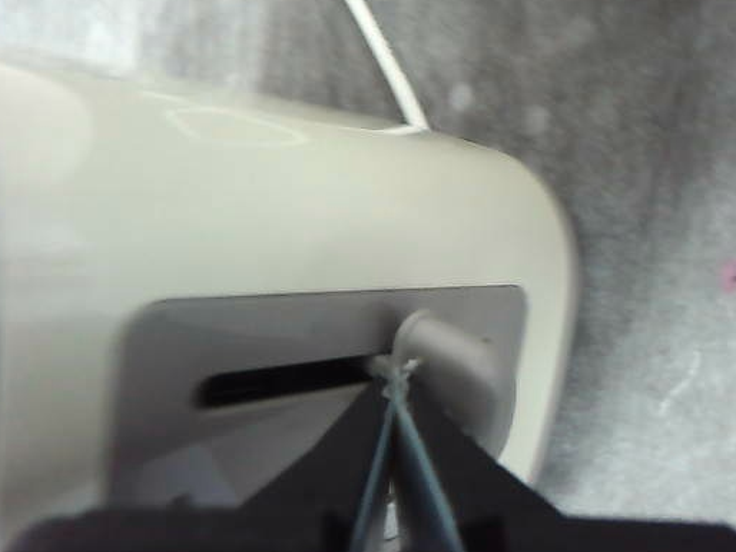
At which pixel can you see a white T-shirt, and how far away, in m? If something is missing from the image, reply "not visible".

not visible

Where in the image do you see a grey button, and how far from the camera (in m)? If something is missing from the image, reply "not visible".

column 438, row 348, 0.14 m

Camera-wise, point column 239, row 518 or point column 698, row 92, which is closer? Answer in a sentence.

Point column 239, row 518 is in front.

distance from camera to point column 291, row 138? Tell me briefly.

0.14 m.

